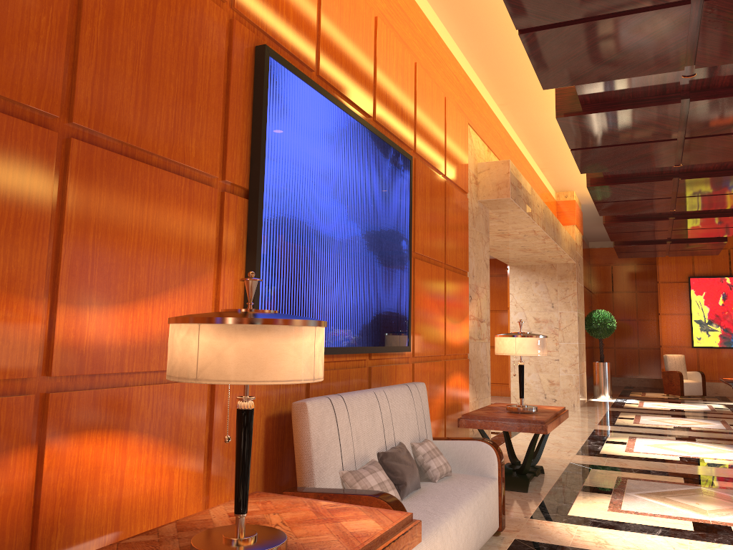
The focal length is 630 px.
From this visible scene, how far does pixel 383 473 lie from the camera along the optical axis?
10.1 feet

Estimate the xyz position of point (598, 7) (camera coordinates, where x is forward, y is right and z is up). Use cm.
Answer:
(394, 144, 150)

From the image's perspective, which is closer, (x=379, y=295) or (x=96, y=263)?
(x=96, y=263)

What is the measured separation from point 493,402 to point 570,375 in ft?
5.29

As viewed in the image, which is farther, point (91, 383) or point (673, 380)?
point (673, 380)

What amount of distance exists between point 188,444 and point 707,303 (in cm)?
1578

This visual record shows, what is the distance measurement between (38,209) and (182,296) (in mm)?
694

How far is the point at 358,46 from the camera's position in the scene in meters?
4.10

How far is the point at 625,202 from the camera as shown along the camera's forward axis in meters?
9.38

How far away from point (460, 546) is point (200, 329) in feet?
7.00

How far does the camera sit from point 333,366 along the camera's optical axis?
3649 mm

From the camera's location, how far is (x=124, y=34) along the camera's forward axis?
2248 mm

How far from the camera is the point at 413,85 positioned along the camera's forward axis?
5.03 metres

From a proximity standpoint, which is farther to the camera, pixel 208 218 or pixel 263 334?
pixel 208 218

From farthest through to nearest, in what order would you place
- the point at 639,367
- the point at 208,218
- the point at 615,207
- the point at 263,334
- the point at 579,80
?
the point at 639,367, the point at 615,207, the point at 579,80, the point at 208,218, the point at 263,334

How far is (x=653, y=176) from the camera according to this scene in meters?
8.18

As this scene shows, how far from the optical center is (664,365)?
15095 millimetres

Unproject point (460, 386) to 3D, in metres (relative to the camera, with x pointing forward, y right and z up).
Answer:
(5.89, 0.87, -1.27)

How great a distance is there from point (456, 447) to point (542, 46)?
9.25 ft

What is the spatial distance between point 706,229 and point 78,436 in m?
11.9

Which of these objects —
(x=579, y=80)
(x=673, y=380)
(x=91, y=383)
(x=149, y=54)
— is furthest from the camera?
(x=673, y=380)

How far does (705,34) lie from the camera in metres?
4.25

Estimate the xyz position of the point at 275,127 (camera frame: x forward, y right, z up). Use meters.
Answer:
(3.04, -0.43, 0.59)
